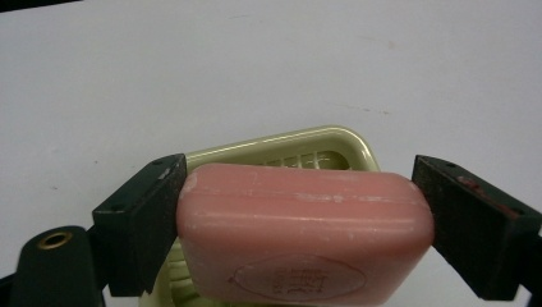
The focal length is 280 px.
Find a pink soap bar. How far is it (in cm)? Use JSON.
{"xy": [307, 237], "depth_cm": 7.2}
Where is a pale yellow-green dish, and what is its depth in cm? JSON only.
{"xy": [330, 147], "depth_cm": 15.6}
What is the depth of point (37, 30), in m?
0.227
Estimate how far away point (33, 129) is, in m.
0.184
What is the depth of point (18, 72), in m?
0.206
